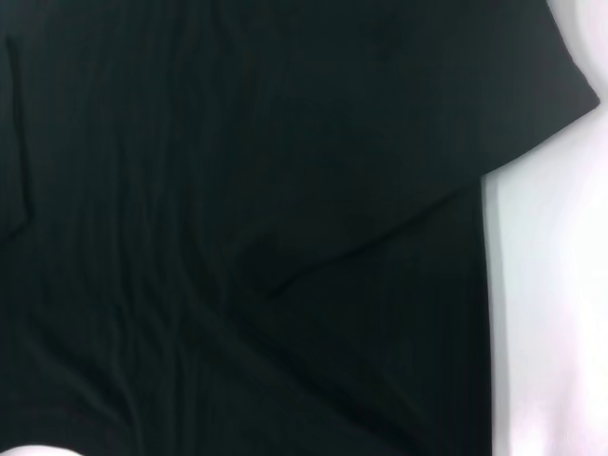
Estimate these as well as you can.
| farther from viewpoint pixel x=114, y=411 vs pixel x=472, y=170 | pixel x=114, y=411 |
| estimated 3D distance, pixel x=238, y=343 to pixel x=286, y=275 | 4.2 centimetres |
| distance from camera to pixel x=141, y=351 | 32.2 centimetres |
| estimated depth of pixel x=286, y=275 | 27.7 centimetres |
| extra depth of pixel x=138, y=197 over pixel x=238, y=343 | 6.7 centimetres |
